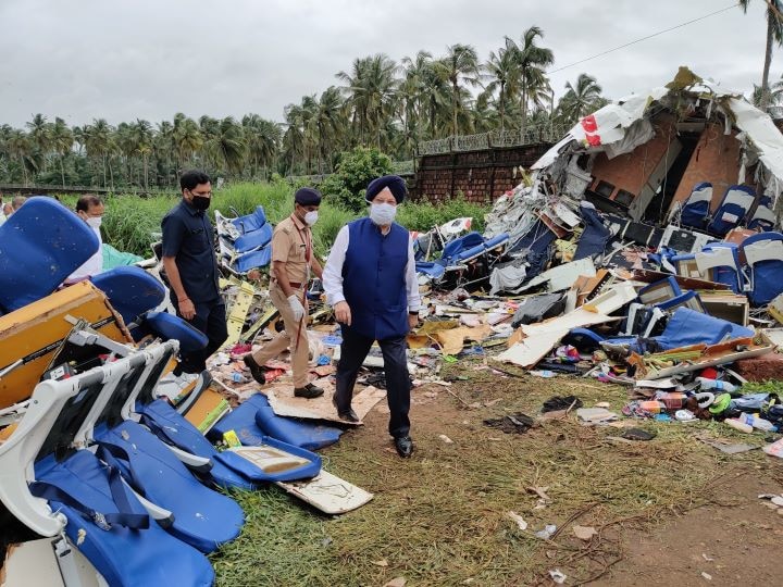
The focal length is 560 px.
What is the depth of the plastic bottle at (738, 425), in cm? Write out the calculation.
Opposite edges: (724, 419), (752, 431)
Actual size ≈ 21.5 cm
Size in pixels = sqrt((752 - 724)^2 + (431 - 419)^2) = 30 px
Depth = focal length * actual size / size in pixels = 560 * 21.5 / 30 = 401.3 cm
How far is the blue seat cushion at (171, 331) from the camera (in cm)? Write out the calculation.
Opposite edges: (145, 314), (204, 348)
Actual size ≈ 38.0 cm
Size in pixels = sqrt((204 - 145)^2 + (348 - 314)^2) = 68 px
Depth = focal length * actual size / size in pixels = 560 * 38.0 / 68 = 312.9 cm
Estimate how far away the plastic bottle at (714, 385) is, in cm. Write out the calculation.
Opposite edges: (696, 381), (738, 388)
Actual size ≈ 34.7 cm
Size in pixels = sqrt((738 - 696)^2 + (388 - 381)^2) = 43 px
Depth = focal length * actual size / size in pixels = 560 * 34.7 / 43 = 451.9 cm
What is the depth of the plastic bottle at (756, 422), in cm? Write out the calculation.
Opposite edges: (741, 413), (776, 431)
Actual size ≈ 27.7 cm
Size in pixels = sqrt((776 - 741)^2 + (431 - 413)^2) = 39 px
Depth = focal length * actual size / size in pixels = 560 * 27.7 / 39 = 397.7 cm
